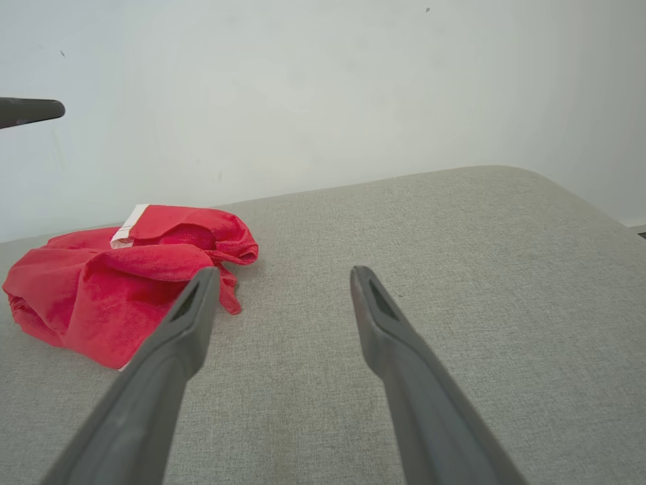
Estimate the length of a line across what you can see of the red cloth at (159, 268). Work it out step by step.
True size ≈ 20.3 cm
Endpoints: (24, 331), (247, 228)
Apparent size = √((247 - 24)² + (331 - 228)²) = 246 px
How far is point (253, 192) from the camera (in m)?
0.62
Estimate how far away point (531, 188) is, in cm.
39.9
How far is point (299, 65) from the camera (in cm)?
51.6
